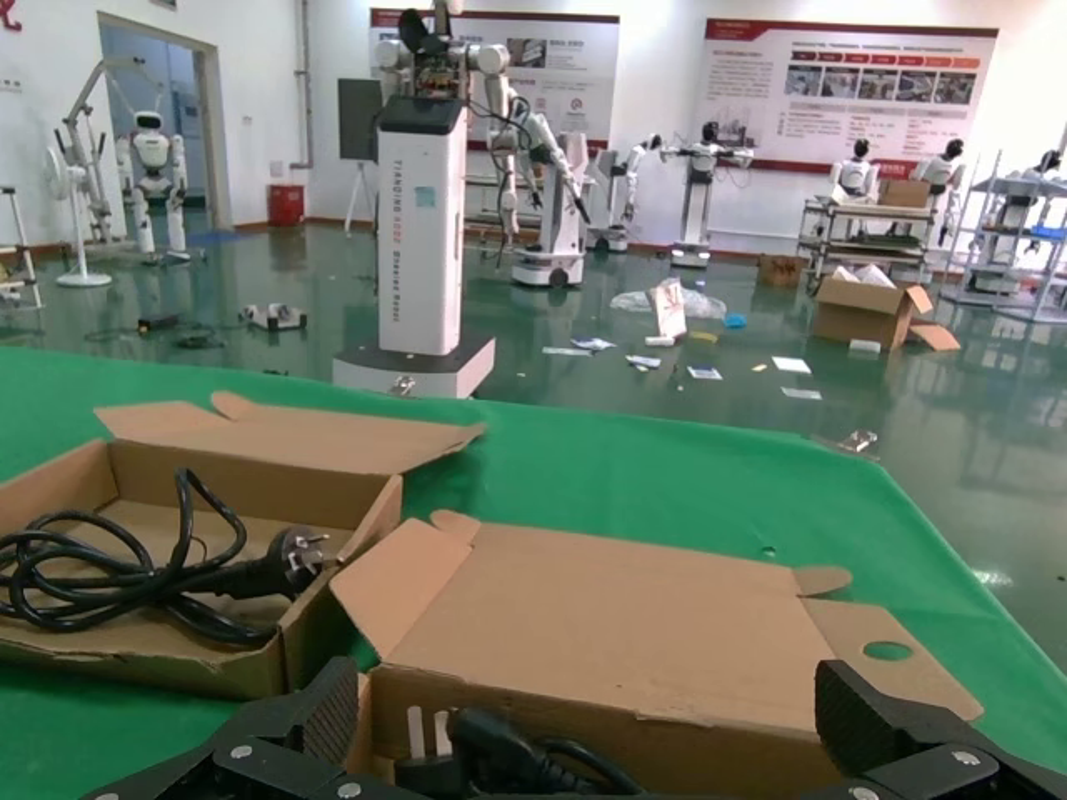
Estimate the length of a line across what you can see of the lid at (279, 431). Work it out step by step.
Physical span: about 30.9 cm
Edge pixels: (99, 409), (452, 453)
Span in pixels = sqrt((452 - 99)^2 + (453 - 409)^2) = 356 px
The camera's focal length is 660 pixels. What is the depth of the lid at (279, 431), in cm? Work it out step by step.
Depth = focal length * physical span / span in pixels = 660 * 30.9 / 356 = 57.3 cm
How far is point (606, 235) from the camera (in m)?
6.790
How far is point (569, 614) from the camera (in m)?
0.383
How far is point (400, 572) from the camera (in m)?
0.386
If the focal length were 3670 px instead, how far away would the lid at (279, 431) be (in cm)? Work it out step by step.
Depth = focal length * physical span / span in pixels = 3670 * 30.9 / 356 = 318.5 cm
